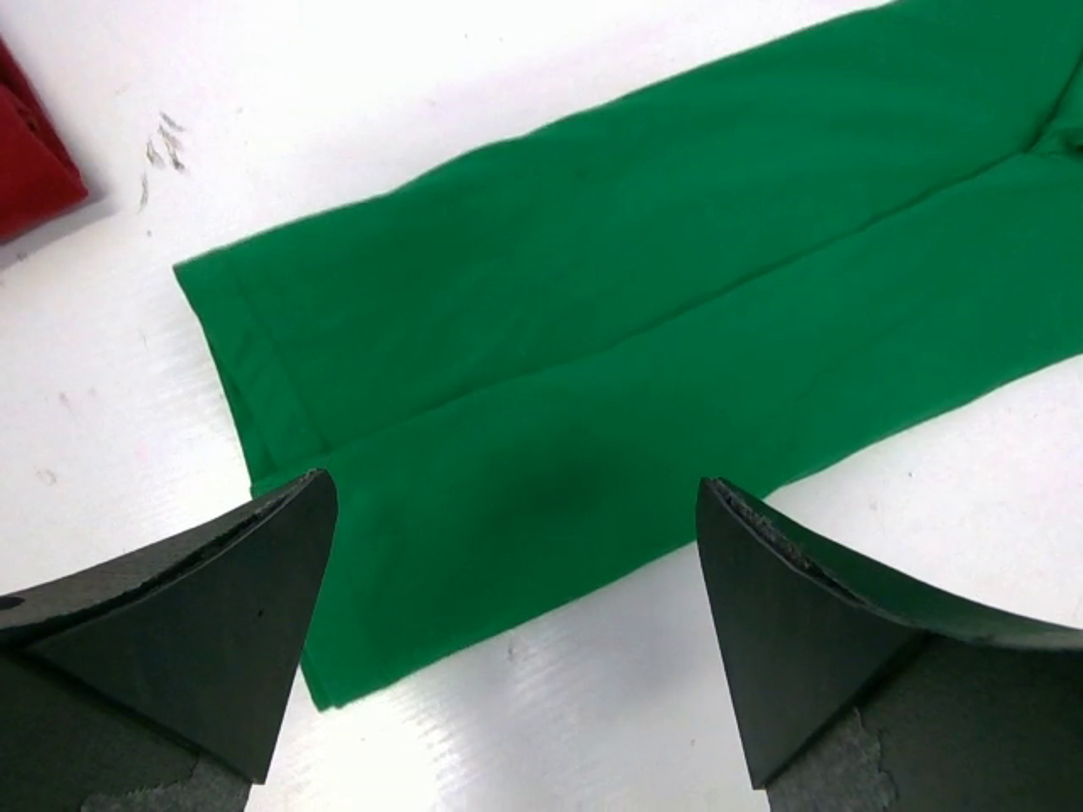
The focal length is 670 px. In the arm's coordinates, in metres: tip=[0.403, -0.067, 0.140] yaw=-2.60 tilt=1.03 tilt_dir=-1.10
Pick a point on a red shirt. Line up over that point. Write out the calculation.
Red shirt: at (26, 161)
Spot straight below the gripper: (490, 495)
Gap right in the picture: about -0.176 m
Gap up in the picture: about 0.119 m
Picture right, in the arm's axes = (cos(yaw), sin(yaw)) = (cos(-2.60), sin(-2.60)) = (-0.857, -0.516)
Picture up, in the arm's axes = (-sin(yaw), cos(yaw)) = (0.516, -0.857)
Move = gap right * picture right + gap up * picture up = -0.176 * (-0.857, -0.516) + 0.119 * (0.516, -0.857) = (0.212, -0.011) m
New position = tip + move = (0.403, -0.067) + (0.212, -0.011) = (0.615, -0.078) m
Length of the move = sqrt(0.212^2 + (-0.011)^2) = 0.212 m
Already lined up (within 0.02 m)? 0.212 >= 0.02, so no
